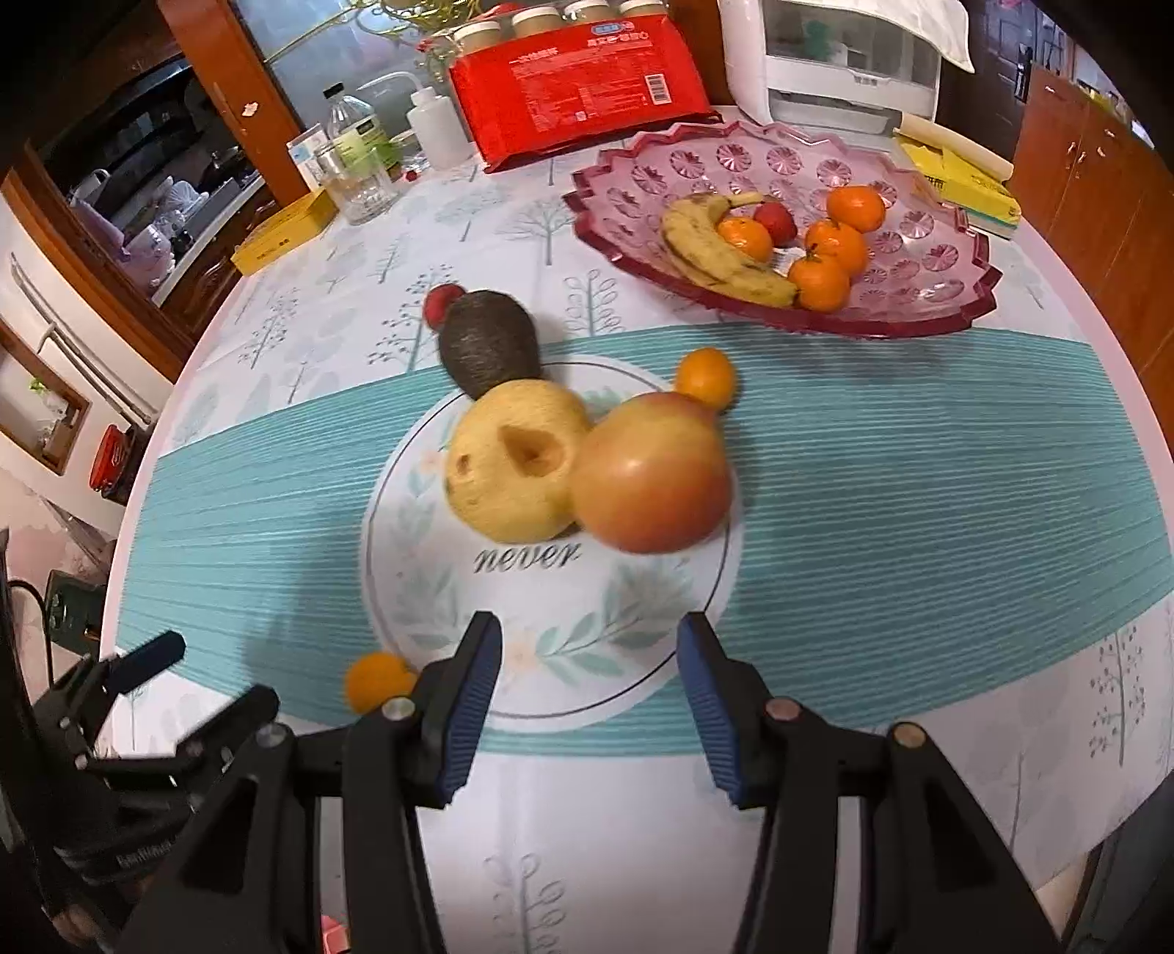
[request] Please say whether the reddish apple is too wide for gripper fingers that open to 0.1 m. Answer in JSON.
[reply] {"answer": false}
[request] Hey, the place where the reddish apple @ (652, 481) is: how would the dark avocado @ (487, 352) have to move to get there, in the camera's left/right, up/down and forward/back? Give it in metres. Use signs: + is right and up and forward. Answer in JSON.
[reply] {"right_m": 0.073, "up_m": -0.070, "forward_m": -0.066}
